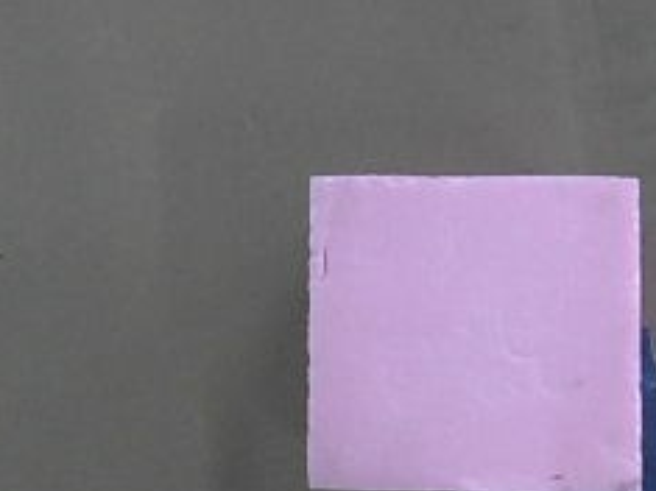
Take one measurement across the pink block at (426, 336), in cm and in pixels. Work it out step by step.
Physical span ≈ 6.0 cm
Endpoints: (311, 336), (637, 336)
Span in pixels = 637 - 311 = 326 px
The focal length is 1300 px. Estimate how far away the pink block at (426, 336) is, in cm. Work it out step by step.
Distance from the camera = focal length × physical span / span in pixels = 1300 × 6.0 / 326 = 23.9 cm
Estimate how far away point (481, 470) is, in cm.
23.8
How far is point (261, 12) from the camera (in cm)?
30.5
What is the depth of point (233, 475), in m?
0.298
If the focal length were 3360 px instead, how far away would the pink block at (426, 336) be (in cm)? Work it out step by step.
Distance from the camera = focal length × physical span / span in pixels = 3360 × 6.0 / 326 = 61.8 cm
